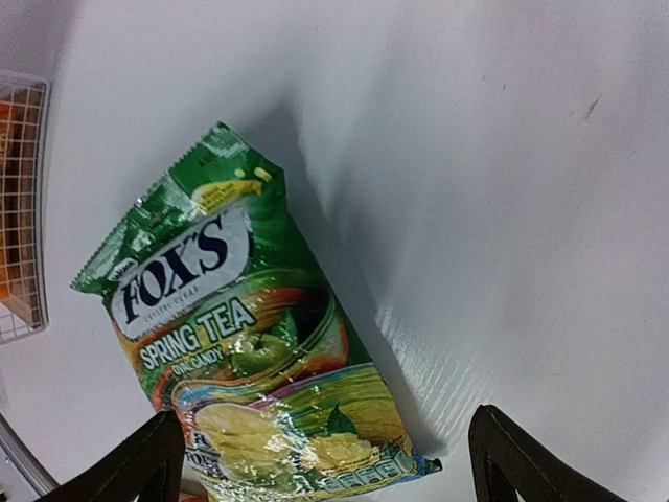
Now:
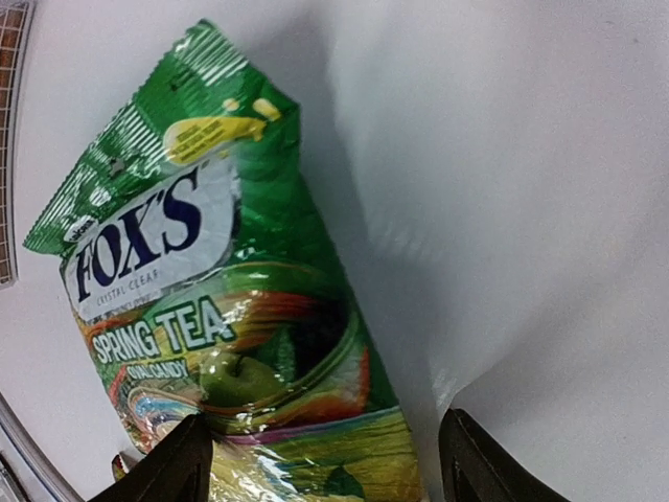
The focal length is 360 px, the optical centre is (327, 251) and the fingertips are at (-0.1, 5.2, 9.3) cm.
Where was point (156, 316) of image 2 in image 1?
[197, 318]
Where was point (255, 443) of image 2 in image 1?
[272, 401]
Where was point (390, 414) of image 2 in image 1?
[367, 367]
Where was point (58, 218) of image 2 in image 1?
[104, 262]
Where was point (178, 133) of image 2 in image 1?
[203, 193]
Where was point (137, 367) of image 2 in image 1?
[180, 364]
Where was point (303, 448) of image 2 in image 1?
[308, 396]
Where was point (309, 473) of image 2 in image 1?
[315, 416]
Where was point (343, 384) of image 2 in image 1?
[330, 345]
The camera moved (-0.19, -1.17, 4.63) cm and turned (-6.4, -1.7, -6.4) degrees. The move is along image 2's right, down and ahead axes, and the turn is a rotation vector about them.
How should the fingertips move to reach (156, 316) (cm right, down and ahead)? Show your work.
In image 1: (197, 318)
Lens distortion: significant, but it mostly cancels in the depth
With the camera's turn undone = (197, 318) rotated by (6.4, 1.7, 6.4) degrees = (206, 263)
Disparity in y = 263 - 316 = -53 px
Pixels from centre = 263 - 251 = 12 px
Depth = (focal length × move down - pixels from centre × move ahead) / disparity = (360 × (-1.17) - 12 × 4.63) / (-53) = (-421.2 - 55.56) / (-53) = -476.76 / (-53) = 9.0 cm
Right of the camera ≈ -4.7 cm
Down from the camera ≈ 1.8 cm
Offset = (right, down, depth) - fingertips = (-4.7, 1.8, 9.0) - (-0.1, 5.2, 9.3) = (-4.6, -3.4, -0.3) cm
Between the fingers? no
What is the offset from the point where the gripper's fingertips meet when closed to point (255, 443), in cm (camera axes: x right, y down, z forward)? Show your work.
In image 1: (272, 401)
Lens distortion: too large to triangulate
Depth ≈ 8.4 cm
Right of the camera ≈ -1.9 cm
Down from the camera ≈ 5.0 cm
Offset = (right, down, depth) - fingertips = (-1.9, 5.0, 8.4) - (-0.1, 5.2, 9.3) = (-1.8, -0.2, -0.9) cm
Between the fingers? yes
